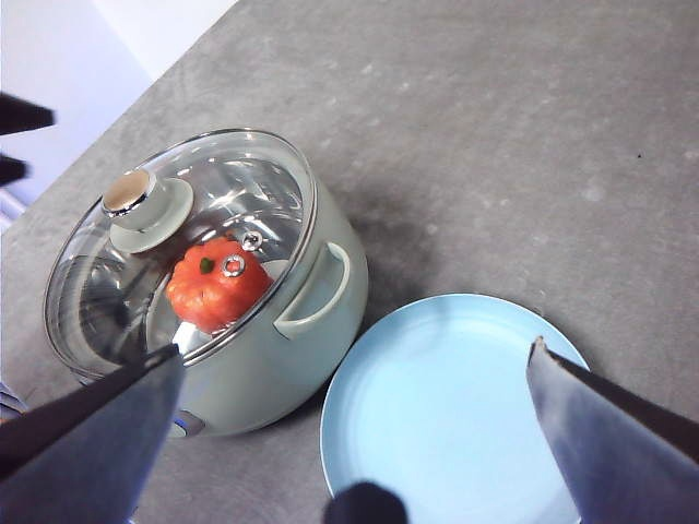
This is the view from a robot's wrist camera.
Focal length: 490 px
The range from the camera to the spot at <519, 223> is 45 cm.
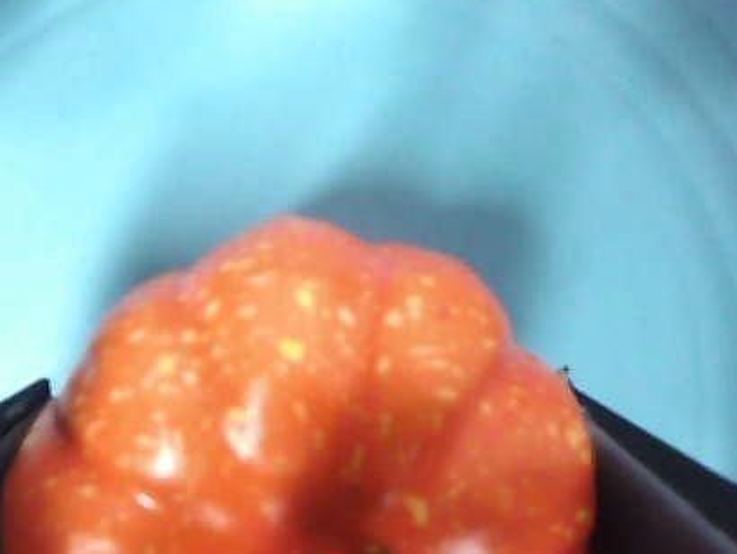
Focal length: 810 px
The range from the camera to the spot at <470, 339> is 10 cm.
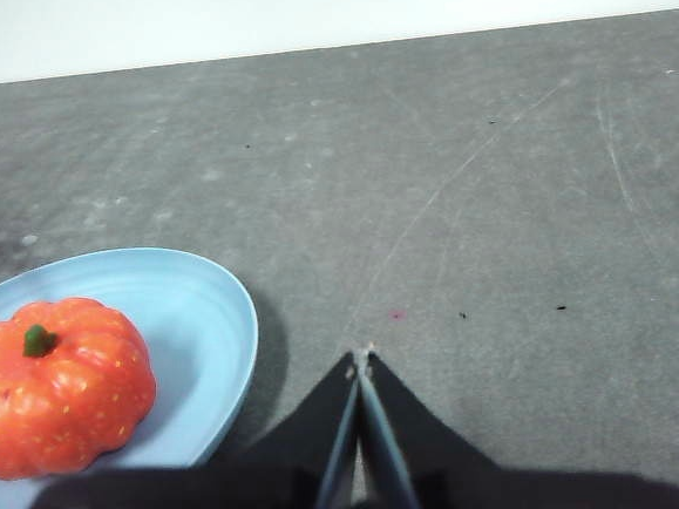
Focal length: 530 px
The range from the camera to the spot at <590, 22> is 66 cm.
